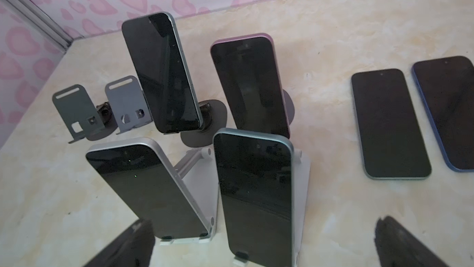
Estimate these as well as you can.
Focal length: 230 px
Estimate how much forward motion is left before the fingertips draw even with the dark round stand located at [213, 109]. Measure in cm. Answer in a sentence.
Depth-wise, along the approach, the dark round stand located at [213, 109] lies in front of the fingers by 28.1 centimetres.
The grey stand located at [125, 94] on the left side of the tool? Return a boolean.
True
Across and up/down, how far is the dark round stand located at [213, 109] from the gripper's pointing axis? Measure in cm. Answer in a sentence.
The sideways and vertical offset from the gripper's axis to the dark round stand located at [213, 109] is 7.9 centimetres left and 10.2 centimetres down.
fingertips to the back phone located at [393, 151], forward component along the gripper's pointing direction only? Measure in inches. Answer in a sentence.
Along the gripper's pointing direction, the back phone located at [393, 151] lies ahead of the fingertips by 6.2 inches.
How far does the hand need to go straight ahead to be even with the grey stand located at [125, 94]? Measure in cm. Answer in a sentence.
The fingertips would draw level with the grey stand located at [125, 94] after a forward move of 29.2 centimetres.
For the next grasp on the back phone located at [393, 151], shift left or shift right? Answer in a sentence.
From the hand's current position, the back phone located at [393, 151] is to the right.
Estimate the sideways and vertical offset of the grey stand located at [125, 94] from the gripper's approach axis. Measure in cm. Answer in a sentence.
In the gripper frame, pointing the fingers straight at the grey stand located at [125, 94] calls for a shift of 23.0 centimetres left and 7.9 centimetres down.
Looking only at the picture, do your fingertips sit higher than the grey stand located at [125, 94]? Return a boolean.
False.
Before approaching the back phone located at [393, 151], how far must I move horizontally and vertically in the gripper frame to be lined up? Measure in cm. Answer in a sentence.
Aligning the claw with the back phone located at [393, 151] in gripper coordinates takes 16.0 centimetres right and 8.9 centimetres down.
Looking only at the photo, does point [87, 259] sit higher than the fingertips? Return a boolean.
False.
